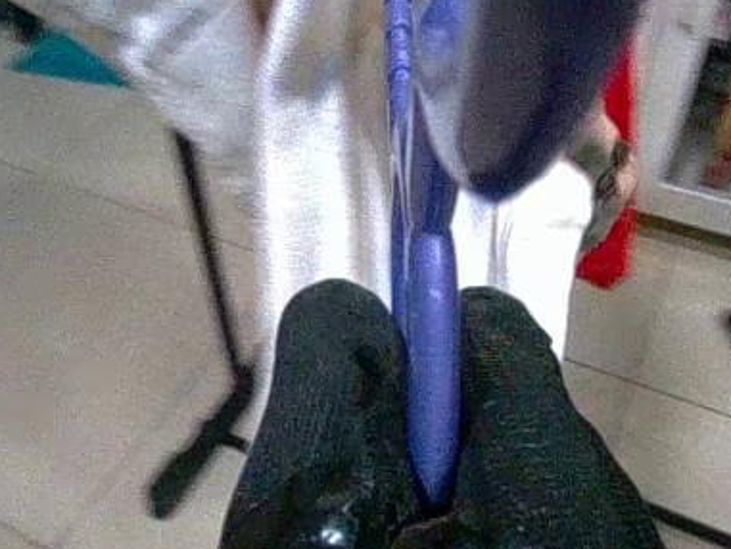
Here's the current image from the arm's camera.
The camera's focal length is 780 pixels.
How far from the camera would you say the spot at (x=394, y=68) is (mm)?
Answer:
117 millimeters
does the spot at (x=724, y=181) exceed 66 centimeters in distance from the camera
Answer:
yep
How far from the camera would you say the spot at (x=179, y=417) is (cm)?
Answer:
104.7 centimeters
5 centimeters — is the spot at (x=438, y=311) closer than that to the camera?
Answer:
nope
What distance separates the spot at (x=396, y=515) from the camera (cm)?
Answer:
6.6 centimeters
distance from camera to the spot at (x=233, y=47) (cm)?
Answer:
42.6 centimeters
